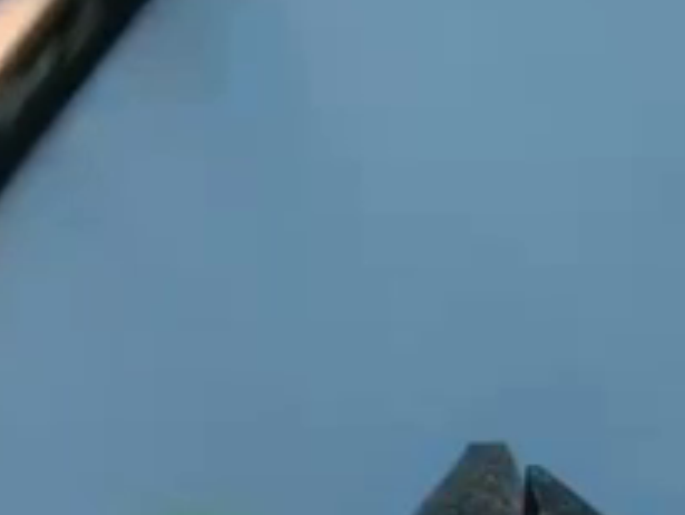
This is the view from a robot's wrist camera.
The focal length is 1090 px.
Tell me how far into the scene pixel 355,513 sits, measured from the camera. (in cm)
roughly 43.9 centimeters

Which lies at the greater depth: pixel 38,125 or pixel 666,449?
pixel 38,125

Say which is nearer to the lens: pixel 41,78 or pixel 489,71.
pixel 489,71

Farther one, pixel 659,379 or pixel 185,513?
pixel 185,513

